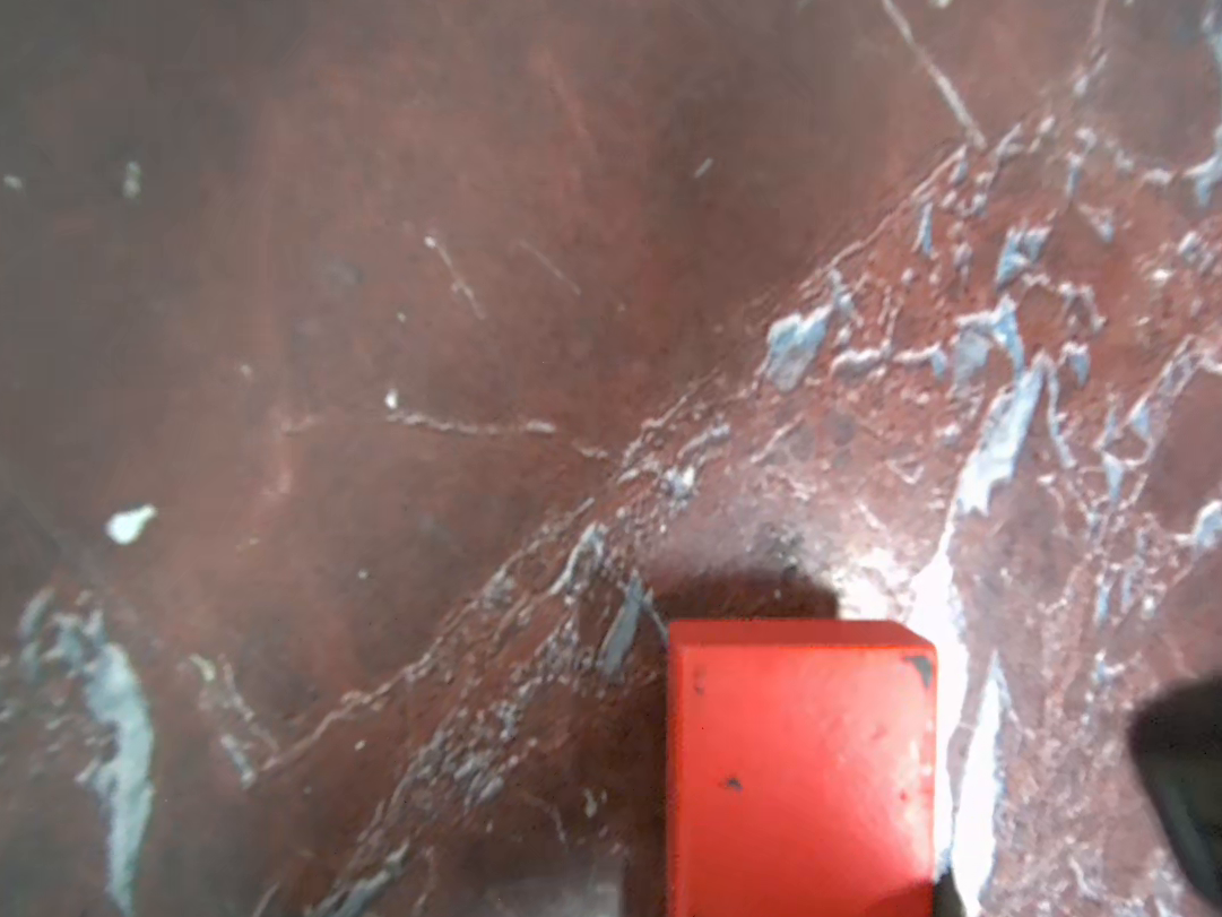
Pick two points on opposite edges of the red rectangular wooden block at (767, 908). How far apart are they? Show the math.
Actual span: about 3.0 cm
Edge pixels: (666, 908), (932, 908)
Span in pixels = 932 - 666 = 266 px
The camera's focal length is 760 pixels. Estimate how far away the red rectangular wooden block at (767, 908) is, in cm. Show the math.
Depth = focal length * actual span / span in pixels = 760 * 3.0 / 266 = 8.6 cm
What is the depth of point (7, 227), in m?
0.087
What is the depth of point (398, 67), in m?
0.091
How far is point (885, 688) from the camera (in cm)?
8.4
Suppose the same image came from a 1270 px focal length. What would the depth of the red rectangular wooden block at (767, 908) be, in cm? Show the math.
Depth = focal length * actual span / span in pixels = 1270 * 3.0 / 266 = 14.3 cm
